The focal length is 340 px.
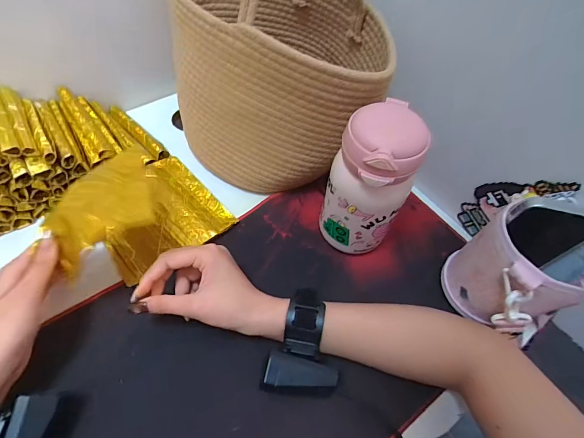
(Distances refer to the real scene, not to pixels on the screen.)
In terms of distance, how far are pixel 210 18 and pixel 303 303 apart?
11.80 inches

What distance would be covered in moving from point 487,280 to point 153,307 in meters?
0.32

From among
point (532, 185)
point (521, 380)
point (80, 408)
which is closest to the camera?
point (521, 380)

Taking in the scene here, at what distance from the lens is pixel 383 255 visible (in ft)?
1.39

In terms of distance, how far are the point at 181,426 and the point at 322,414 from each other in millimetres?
135

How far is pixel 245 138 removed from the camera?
16.23 inches

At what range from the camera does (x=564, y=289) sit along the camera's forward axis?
28.7 cm

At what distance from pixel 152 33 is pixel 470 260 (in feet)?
2.15

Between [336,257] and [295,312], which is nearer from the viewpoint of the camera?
[295,312]

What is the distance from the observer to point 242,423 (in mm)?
320

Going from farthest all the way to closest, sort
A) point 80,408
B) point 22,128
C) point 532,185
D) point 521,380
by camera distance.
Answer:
point 22,128 → point 532,185 → point 80,408 → point 521,380

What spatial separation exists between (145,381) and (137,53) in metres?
0.57

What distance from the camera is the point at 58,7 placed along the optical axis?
0.59 meters

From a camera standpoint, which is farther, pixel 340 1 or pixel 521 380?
pixel 340 1

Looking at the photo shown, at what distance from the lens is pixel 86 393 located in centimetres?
32.5

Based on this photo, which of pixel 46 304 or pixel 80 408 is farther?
pixel 46 304

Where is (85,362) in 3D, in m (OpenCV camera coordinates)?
(-0.205, 0.142, 0.338)

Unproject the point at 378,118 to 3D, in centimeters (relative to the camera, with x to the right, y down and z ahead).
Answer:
(7.7, -8.9, 30.3)

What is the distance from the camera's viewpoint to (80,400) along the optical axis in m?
0.32

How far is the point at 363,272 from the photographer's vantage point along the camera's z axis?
41.6cm

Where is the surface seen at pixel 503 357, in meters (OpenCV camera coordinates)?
(0.185, 0.121, 0.297)

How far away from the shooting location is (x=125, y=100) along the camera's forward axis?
60.9 cm

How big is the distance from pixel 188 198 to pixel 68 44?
40.4cm
